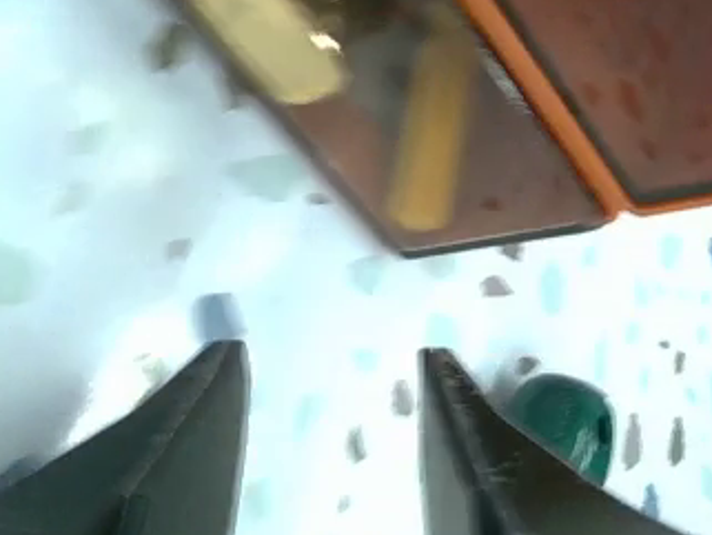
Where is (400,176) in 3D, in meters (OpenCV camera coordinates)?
(0.011, -0.023, 0.219)

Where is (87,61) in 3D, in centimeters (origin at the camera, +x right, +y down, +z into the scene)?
(-6.1, -4.7, 19.5)

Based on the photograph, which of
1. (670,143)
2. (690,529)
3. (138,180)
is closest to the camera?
(670,143)

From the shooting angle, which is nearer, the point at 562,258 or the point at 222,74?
the point at 222,74

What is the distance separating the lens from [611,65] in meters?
0.165

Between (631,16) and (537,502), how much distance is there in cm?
10.5

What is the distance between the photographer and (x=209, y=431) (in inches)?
4.03

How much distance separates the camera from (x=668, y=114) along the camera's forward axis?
6.58 inches

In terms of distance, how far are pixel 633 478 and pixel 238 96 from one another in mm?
200

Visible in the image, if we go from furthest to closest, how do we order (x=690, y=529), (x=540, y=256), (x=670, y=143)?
(x=690, y=529) > (x=540, y=256) > (x=670, y=143)

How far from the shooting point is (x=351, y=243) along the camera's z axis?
0.240 metres

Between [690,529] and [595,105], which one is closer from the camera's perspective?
[595,105]

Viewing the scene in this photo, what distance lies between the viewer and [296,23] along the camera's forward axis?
0.568 feet

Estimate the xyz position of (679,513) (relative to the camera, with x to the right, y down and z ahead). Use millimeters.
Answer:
(124, 94, 332)

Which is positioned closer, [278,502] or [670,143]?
[670,143]

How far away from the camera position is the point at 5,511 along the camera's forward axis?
8.0 cm

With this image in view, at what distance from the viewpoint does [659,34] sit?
15.5 centimetres

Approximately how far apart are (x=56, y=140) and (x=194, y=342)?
55 mm

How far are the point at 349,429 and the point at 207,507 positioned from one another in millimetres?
148

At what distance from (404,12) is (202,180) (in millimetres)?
67

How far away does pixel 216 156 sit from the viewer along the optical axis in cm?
21.5

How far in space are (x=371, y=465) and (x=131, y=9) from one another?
0.433 ft

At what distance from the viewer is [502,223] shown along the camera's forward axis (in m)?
0.213
